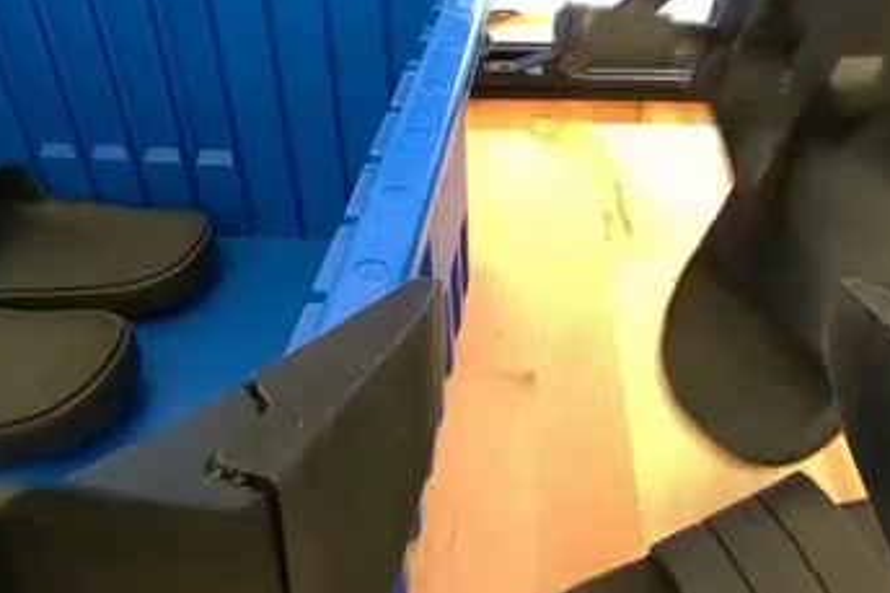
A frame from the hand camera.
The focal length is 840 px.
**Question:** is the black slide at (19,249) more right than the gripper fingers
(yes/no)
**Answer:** No

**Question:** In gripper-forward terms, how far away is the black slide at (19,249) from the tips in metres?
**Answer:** 0.254 m

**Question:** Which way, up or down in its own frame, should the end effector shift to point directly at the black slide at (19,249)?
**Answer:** Down

